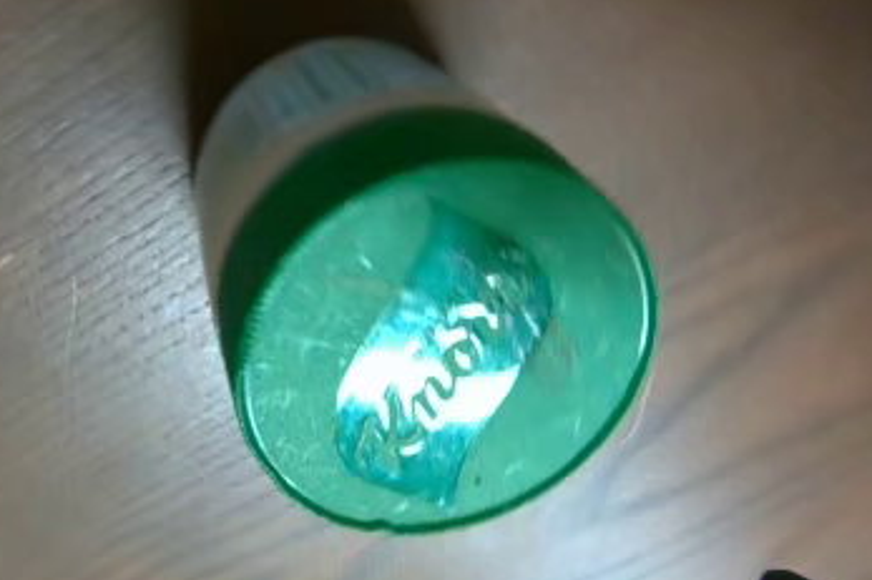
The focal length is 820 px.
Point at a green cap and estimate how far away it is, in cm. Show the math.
Pixel: (438, 295)
Endpoints: (266, 469), (583, 179)
Size in the image = sqrt((583 - 266)^2 + (469 - 179)^2) = 430 px
True size ≈ 6.4 cm
Distance = focal length * true size / size in the image = 820 * 6.4 / 430 = 12.2 cm
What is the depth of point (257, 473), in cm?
23.4
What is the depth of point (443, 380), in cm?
12.7
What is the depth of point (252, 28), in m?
0.171
